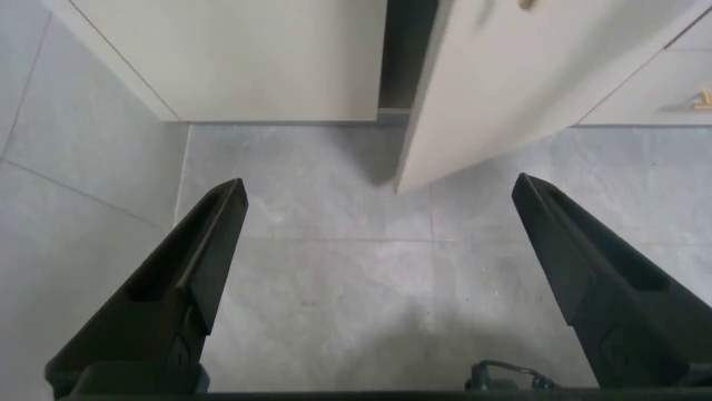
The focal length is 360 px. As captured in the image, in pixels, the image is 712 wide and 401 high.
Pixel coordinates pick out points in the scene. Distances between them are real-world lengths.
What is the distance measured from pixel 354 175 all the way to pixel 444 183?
20.4 cm

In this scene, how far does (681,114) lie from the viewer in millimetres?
700

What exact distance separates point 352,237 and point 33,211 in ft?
1.708

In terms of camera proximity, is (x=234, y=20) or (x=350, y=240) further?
(x=350, y=240)

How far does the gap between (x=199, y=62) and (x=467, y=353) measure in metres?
0.704

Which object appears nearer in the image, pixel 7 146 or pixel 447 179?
pixel 7 146

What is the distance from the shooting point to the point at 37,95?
45.2cm

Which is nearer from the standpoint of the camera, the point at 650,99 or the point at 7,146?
the point at 7,146

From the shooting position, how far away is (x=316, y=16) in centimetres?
48.6

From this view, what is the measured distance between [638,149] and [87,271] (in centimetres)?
114.4

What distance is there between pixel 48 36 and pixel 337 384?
70.9 cm

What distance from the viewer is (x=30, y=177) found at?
450 mm

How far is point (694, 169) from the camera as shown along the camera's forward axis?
0.834 meters

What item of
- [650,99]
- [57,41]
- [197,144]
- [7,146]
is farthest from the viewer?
[197,144]

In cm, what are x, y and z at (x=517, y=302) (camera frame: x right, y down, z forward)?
(32.6, 18.3, 72.8)

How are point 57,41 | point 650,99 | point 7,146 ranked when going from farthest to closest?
1. point 650,99
2. point 57,41
3. point 7,146

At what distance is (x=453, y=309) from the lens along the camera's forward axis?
28.62 inches

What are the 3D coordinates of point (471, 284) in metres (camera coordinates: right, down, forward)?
(0.236, 0.149, 0.741)

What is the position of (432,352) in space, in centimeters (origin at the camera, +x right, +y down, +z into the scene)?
(14.9, 27.3, 70.4)

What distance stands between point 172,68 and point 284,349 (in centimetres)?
54.4

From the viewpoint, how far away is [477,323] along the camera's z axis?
717 millimetres

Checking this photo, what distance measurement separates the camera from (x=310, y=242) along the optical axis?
77.7 cm

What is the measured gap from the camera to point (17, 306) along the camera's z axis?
0.443 meters
